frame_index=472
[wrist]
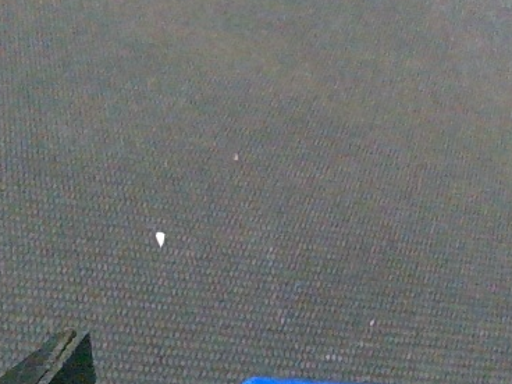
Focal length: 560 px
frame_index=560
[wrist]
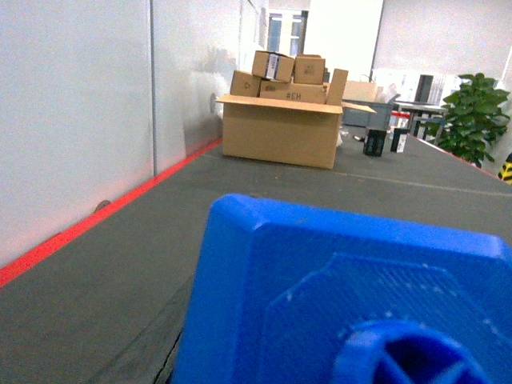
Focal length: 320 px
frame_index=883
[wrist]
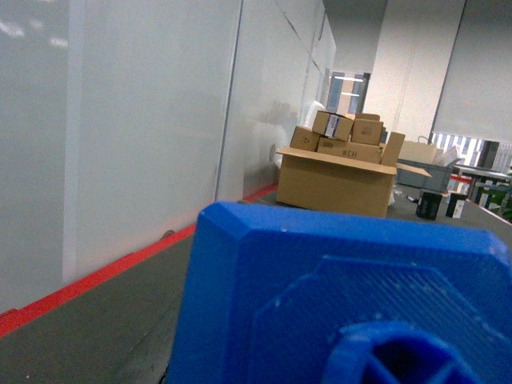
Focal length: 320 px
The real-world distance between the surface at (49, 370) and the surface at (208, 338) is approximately 47.1 centimetres.
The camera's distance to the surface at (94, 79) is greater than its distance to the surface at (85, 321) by 8.5 centimetres.
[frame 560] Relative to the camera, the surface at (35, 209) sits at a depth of 61.9 centimetres.
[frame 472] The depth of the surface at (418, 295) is 18.1 centimetres.
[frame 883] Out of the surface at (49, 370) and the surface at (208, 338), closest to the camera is the surface at (208, 338).
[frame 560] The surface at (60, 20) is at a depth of 63.1 centimetres.
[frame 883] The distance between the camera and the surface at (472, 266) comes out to 7.4 centimetres.
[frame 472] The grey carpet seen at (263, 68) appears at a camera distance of 23.1 centimetres.
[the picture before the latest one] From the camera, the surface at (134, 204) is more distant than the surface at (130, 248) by 21.0 centimetres.
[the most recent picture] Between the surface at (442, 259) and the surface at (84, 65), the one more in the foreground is the surface at (442, 259).
